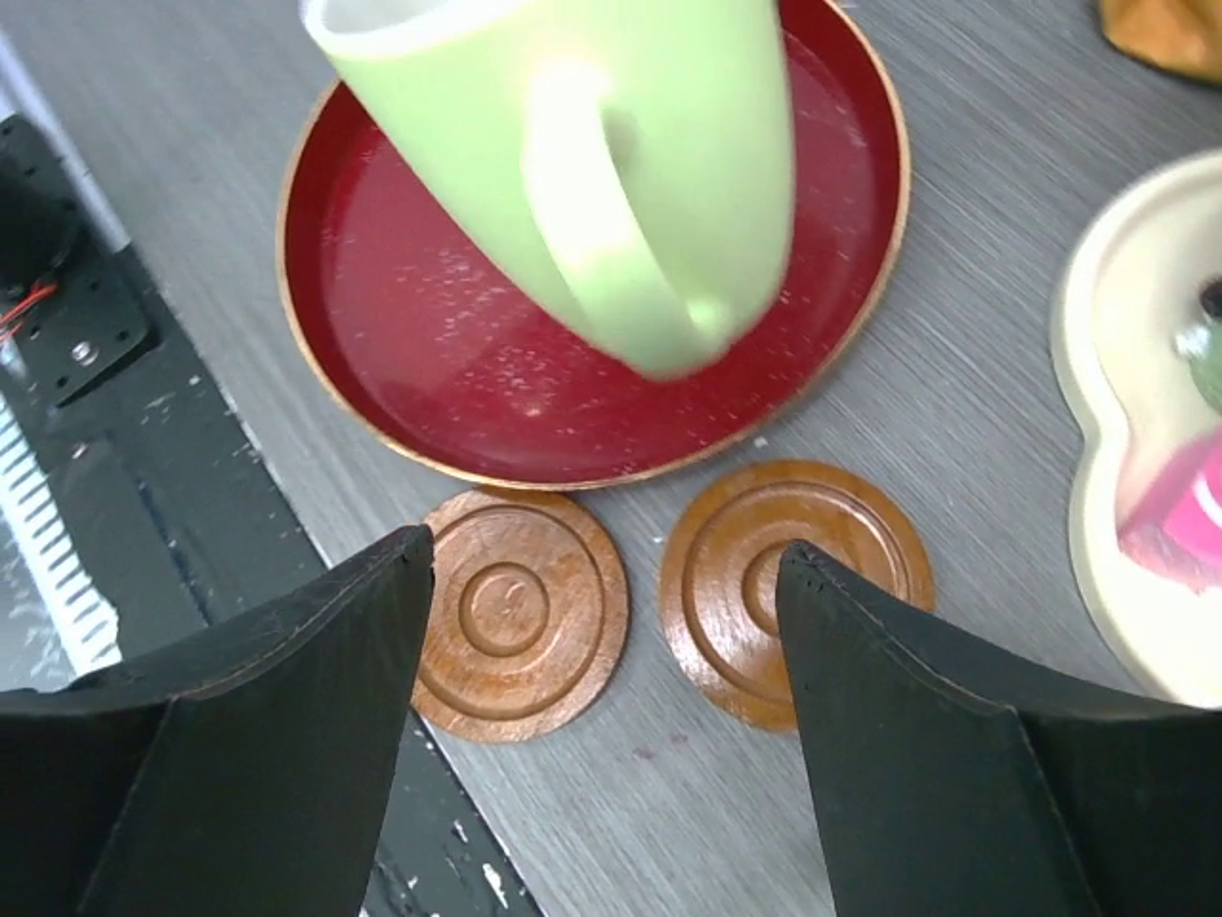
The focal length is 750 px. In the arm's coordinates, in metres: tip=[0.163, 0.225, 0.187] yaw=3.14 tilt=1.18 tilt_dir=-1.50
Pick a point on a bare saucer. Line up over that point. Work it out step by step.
Bare saucer: pixel (512, 612)
Where the gripper would land: (681, 620)
Gap right in the picture ~ -0.072 m
Gap up in the picture ~ 0.005 m
Picture right, in the arm's axes = (cos(yaw), sin(yaw)) = (cos(3.14), sin(3.14)) = (-1.000, 0.002)
Picture up, in the arm's axes = (-sin(yaw), cos(yaw)) = (-0.002, -1.000)
Move = gap right * picture right + gap up * picture up = -0.072 * (-1.000, 0.002) + 0.005 * (-0.002, -1.000) = (0.072, -0.005) m
New position = tip + move = (0.163, 0.225) + (0.072, -0.005) = (0.235, 0.220) m
Length of the move = sqrt(0.072**2 + (-0.005)**2) = 0.072 m
Already lined up (within 0.02 m)? 0.072 >= 0.02, so no
